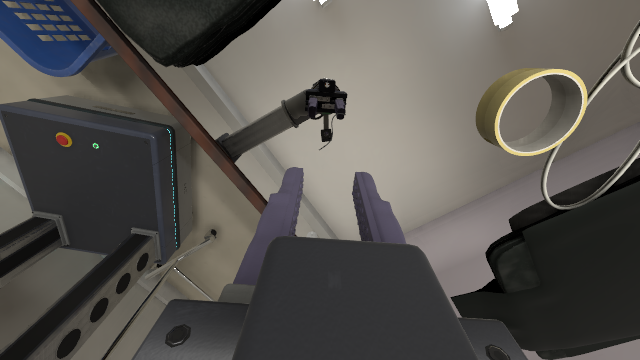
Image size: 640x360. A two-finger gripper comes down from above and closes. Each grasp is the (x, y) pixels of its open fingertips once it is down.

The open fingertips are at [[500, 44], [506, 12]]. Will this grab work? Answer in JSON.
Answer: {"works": false, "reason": "misses"}

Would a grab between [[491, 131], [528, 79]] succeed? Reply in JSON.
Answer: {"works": false, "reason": "too_narrow"}

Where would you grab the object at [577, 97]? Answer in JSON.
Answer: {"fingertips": [[544, 89], [562, 57]]}

